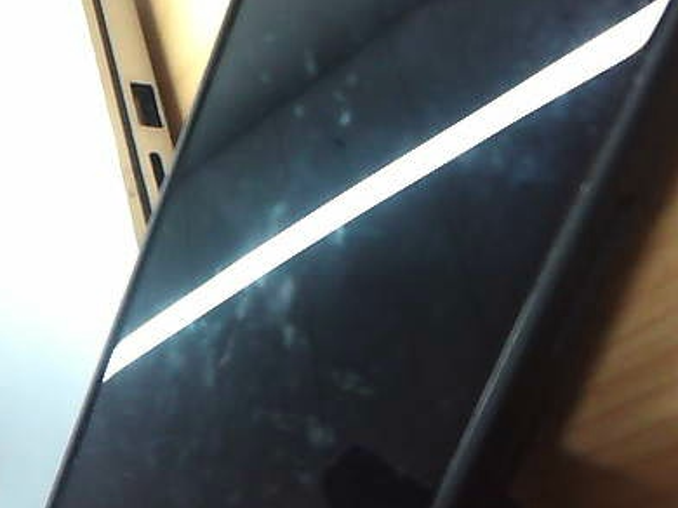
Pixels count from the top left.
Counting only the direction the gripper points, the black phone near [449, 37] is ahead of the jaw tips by 1.2 in.
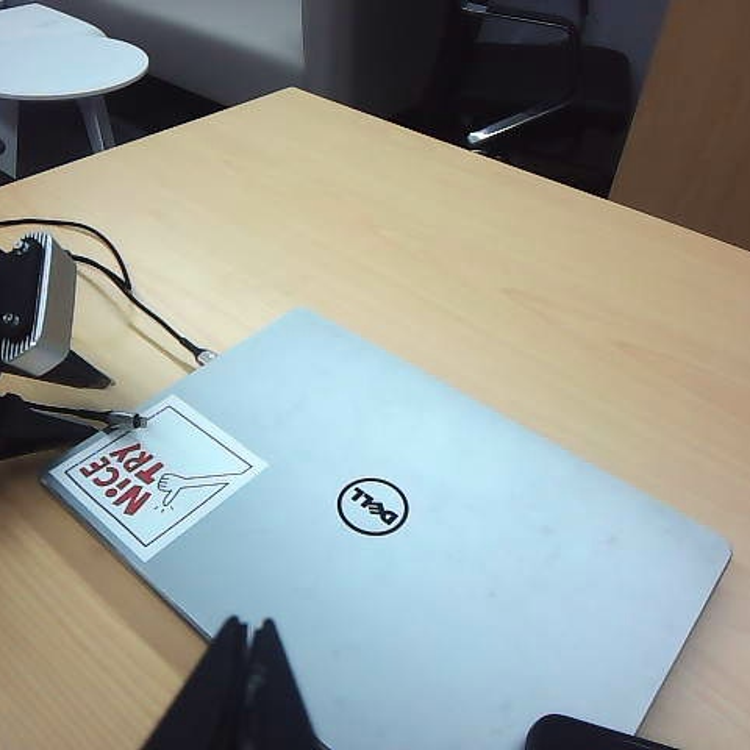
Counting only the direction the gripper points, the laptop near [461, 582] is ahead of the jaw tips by 7.7 in.
